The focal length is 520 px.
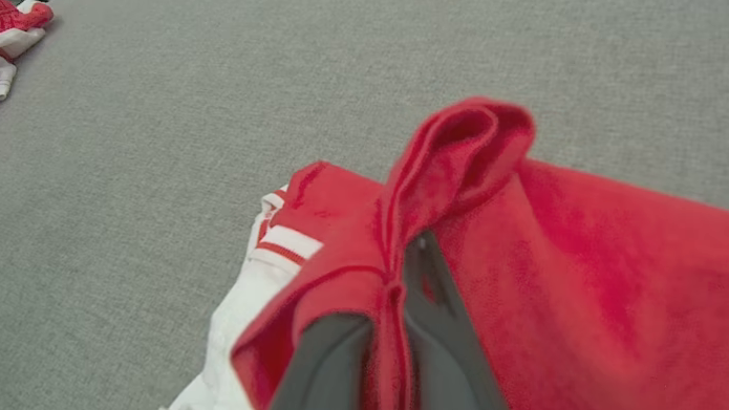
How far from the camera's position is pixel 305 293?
0.096 meters

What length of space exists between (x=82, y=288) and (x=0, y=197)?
12.6 cm

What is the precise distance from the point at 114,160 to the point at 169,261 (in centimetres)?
9.9

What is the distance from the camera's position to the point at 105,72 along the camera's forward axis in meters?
0.387

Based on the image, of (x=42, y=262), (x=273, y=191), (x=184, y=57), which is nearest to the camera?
(x=273, y=191)

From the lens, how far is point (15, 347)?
25.3 centimetres

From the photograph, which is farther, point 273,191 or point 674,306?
point 273,191

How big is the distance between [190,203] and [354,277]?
7.48 inches

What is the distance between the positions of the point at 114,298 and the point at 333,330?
0.657ft

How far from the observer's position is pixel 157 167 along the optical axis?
290 mm

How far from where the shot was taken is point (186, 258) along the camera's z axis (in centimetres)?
24.2

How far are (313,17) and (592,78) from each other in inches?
7.46

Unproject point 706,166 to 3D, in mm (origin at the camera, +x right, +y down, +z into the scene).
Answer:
(127, -15, 181)

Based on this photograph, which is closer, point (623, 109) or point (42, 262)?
point (623, 109)

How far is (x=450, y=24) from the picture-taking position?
284 mm

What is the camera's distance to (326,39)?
31.5 centimetres

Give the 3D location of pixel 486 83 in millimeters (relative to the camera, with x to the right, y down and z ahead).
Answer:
(59, -59, 244)

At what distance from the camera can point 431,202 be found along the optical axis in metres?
0.111

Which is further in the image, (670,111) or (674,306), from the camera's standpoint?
(670,111)

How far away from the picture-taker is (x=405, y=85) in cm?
26.2

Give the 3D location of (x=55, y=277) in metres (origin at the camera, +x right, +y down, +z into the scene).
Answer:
(-0.157, 0.037, 0.268)

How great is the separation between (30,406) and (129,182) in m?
0.119

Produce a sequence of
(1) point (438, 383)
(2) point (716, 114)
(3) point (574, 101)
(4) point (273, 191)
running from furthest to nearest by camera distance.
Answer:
(4) point (273, 191), (3) point (574, 101), (2) point (716, 114), (1) point (438, 383)
